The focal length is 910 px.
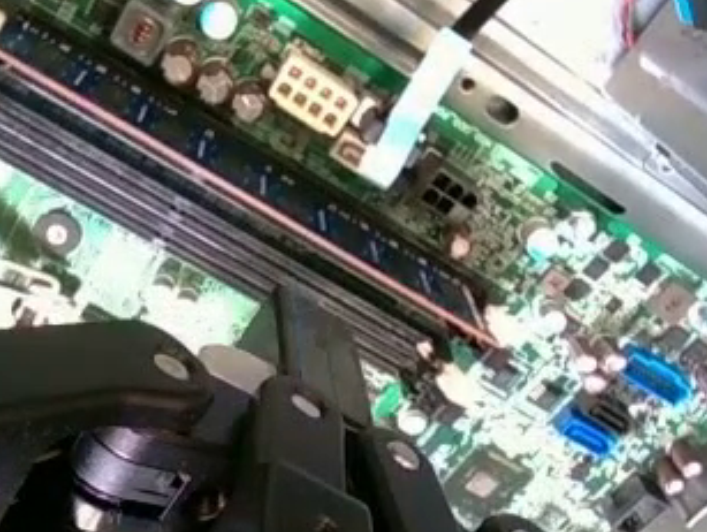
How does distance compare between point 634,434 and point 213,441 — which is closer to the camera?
point 213,441

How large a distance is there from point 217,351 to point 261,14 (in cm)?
10.9

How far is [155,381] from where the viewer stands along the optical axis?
0.10 metres

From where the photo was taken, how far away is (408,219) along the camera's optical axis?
24.1 centimetres

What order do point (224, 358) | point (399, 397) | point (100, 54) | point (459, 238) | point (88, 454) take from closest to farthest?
1. point (88, 454)
2. point (224, 358)
3. point (100, 54)
4. point (459, 238)
5. point (399, 397)

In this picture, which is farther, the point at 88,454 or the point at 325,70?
the point at 325,70

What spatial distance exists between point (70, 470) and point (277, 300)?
6.0 cm

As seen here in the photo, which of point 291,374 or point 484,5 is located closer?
point 291,374

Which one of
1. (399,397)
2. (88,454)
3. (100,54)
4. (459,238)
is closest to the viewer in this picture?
(88,454)

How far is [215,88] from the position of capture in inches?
8.17

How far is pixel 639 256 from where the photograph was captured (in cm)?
25.0

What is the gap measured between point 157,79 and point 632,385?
15.7cm

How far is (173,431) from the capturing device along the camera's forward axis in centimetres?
10.5

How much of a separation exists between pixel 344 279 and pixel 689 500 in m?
0.12

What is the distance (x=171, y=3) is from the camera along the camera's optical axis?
20.8 centimetres

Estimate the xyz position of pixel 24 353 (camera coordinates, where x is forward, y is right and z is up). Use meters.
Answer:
(0.095, -0.036, -0.009)

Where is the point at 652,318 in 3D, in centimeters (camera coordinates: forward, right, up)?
(25.9, 8.2, -1.5)

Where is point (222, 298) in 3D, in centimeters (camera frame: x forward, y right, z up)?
(24.5, -3.6, -0.9)

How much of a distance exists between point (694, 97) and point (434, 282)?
6.9 centimetres

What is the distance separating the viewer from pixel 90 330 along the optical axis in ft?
0.35

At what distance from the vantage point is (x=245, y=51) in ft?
0.71

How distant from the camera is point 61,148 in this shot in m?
0.22

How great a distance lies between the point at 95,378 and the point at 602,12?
0.592ft
